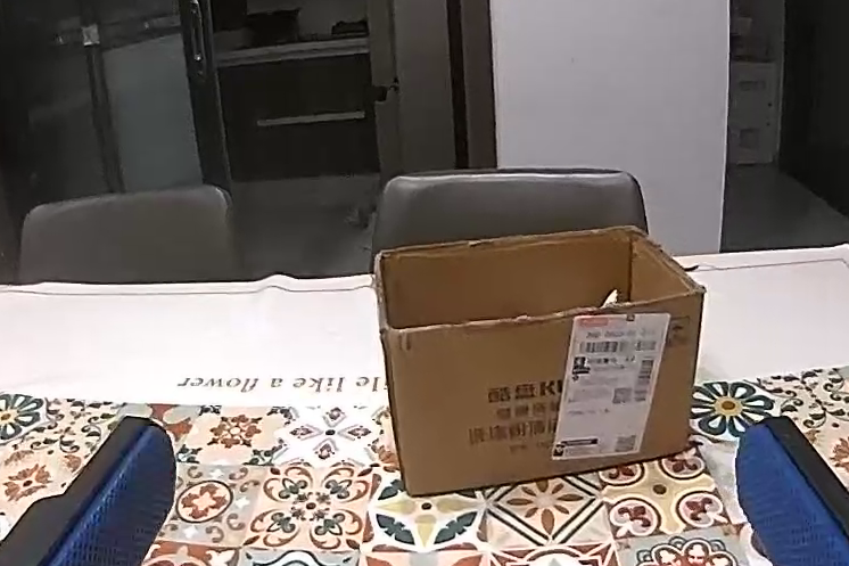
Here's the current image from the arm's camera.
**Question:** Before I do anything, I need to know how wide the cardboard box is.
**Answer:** Something like 22.5 cm.

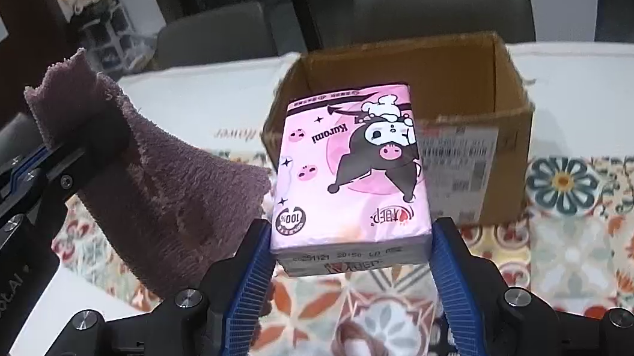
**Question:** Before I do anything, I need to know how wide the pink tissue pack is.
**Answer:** Something like 4.6 cm.

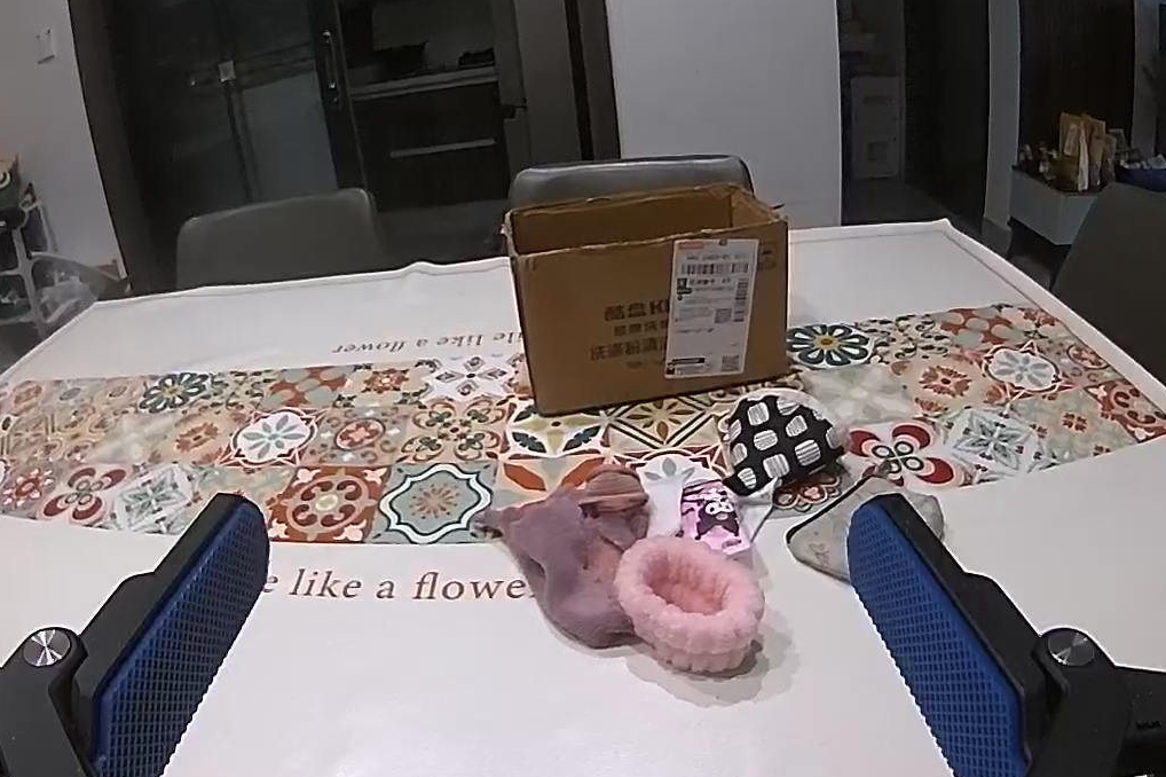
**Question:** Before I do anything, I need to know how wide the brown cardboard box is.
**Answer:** Something like 22.6 cm.

